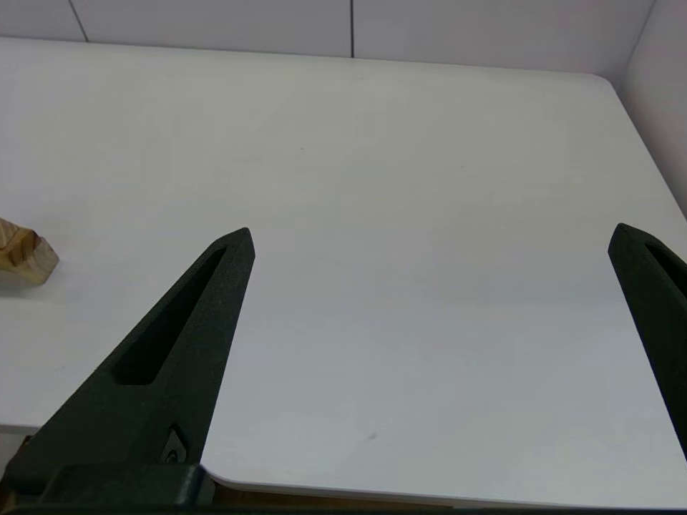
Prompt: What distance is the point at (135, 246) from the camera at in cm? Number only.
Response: 40.5

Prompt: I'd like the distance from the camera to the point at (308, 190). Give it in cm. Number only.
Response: 45.2

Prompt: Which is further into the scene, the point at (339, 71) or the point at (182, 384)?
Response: point at (339, 71)

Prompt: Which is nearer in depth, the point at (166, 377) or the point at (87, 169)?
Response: point at (166, 377)

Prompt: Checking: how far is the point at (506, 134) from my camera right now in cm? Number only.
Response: 51.9

